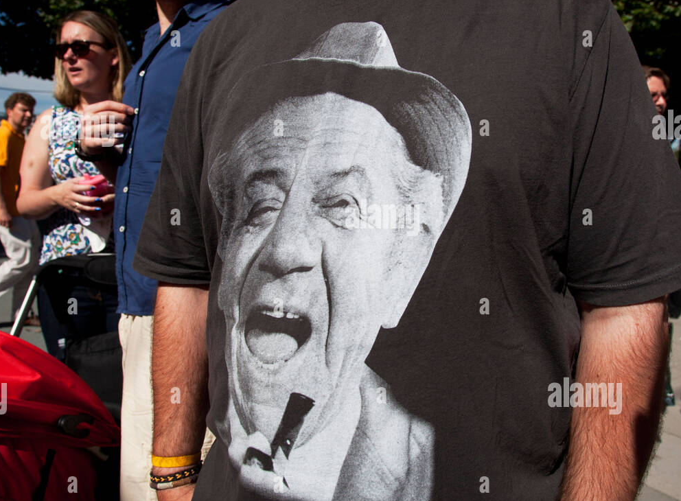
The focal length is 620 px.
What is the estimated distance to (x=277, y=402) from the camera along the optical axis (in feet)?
3.76

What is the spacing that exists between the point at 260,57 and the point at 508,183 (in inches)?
23.1

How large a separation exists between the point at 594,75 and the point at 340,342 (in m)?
0.63

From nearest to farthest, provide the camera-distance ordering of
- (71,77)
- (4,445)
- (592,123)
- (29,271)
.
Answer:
(592,123), (4,445), (71,77), (29,271)

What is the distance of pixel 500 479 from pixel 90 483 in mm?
1605

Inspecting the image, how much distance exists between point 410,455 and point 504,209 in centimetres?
45

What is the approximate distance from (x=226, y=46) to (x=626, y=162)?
2.86ft

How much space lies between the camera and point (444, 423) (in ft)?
3.42

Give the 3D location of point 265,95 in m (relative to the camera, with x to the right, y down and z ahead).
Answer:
(-0.15, -0.31, 1.23)

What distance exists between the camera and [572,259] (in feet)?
3.48

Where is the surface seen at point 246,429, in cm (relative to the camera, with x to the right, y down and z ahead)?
(-17, 34, 118)

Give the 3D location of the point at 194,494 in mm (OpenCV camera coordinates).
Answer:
(-299, 503, 1301)

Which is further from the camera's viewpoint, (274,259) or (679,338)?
(679,338)

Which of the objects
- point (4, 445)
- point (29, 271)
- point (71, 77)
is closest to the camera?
point (4, 445)

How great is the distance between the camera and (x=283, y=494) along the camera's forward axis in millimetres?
1109

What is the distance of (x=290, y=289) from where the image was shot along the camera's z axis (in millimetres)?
1156

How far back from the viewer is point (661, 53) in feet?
41.0

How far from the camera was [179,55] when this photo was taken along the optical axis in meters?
2.20

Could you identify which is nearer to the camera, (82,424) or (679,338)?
(82,424)

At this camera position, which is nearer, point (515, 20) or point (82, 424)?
point (515, 20)

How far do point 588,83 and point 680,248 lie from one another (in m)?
0.32

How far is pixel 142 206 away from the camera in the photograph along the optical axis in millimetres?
2218

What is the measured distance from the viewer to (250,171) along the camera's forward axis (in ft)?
4.06
